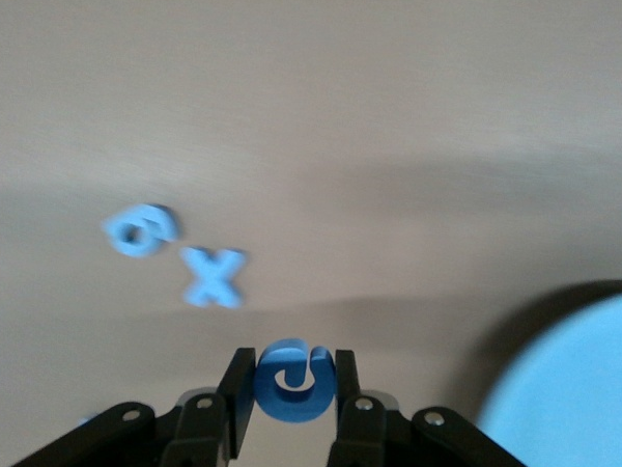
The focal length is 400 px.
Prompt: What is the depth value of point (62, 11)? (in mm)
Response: 209 millimetres

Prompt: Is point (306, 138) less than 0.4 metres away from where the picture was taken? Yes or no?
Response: yes

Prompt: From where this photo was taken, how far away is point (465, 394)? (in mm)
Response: 229 millimetres

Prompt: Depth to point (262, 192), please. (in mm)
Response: 218 millimetres

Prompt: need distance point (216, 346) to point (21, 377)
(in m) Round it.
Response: 0.12 metres

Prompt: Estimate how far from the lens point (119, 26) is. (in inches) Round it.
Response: 8 inches

